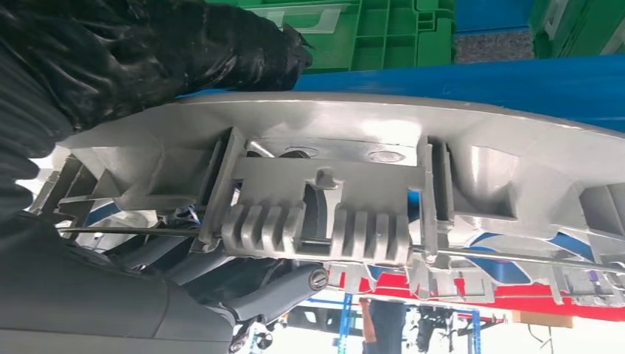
Input: Who's farther from the camera here, point (309, 30) or point (368, 65)?
[A] point (309, 30) [B] point (368, 65)
Output: A
Input: Tell me how far it is between point (309, 30) and point (368, 65).
[A] 0.173 m [B] 0.278 m [C] 0.107 m
Output: C
